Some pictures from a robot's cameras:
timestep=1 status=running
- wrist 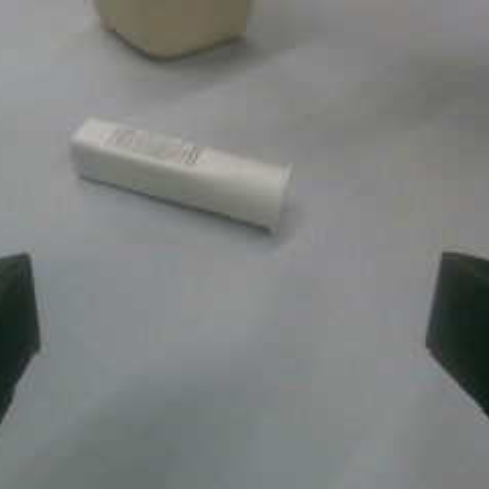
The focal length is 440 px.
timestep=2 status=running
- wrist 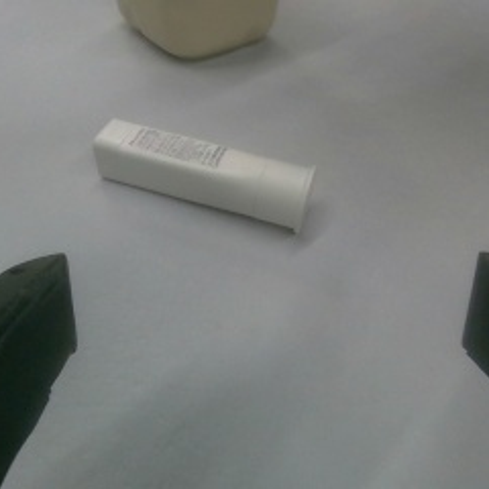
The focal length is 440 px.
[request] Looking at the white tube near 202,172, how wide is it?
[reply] 1.0 inches
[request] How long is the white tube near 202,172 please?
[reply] 3.5 inches
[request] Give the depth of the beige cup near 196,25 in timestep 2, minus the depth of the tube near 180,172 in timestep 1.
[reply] 2.6 inches
